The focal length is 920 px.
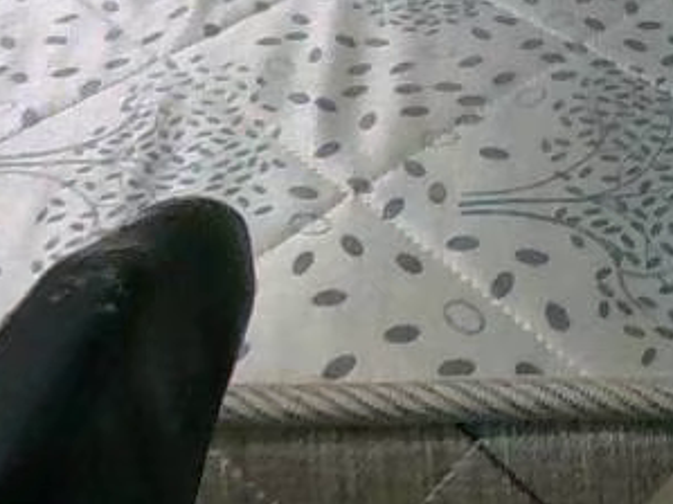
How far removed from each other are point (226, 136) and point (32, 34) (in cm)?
10.4

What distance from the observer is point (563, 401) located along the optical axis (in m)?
0.215

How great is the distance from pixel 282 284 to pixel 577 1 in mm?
158

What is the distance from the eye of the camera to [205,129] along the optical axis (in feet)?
0.980

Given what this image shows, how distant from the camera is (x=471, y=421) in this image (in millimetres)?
219

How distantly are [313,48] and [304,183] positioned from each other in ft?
0.224

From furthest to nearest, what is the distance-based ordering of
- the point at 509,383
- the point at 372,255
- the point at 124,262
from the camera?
the point at 372,255 → the point at 509,383 → the point at 124,262

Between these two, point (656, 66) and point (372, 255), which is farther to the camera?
point (656, 66)

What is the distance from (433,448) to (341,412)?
23mm

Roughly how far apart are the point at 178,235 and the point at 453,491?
0.490 ft

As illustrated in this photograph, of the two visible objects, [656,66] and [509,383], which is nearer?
[509,383]

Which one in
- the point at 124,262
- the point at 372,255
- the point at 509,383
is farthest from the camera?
the point at 372,255

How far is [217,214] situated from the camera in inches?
3.93

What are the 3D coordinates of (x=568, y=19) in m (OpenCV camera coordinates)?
(0.082, -0.083, 0.315)

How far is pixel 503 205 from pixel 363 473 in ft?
0.273

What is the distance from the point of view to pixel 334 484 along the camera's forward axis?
0.226 metres

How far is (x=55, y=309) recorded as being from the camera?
3.00 inches

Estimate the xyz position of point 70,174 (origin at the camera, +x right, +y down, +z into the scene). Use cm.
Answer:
(-8.0, -2.4, 29.4)

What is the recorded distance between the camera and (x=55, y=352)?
71 millimetres

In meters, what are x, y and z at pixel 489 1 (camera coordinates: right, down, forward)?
(0.055, -0.092, 0.328)

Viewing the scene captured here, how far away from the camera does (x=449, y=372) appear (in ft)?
0.734

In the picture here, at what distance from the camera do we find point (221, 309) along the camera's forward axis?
98 millimetres

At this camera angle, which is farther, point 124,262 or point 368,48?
point 368,48
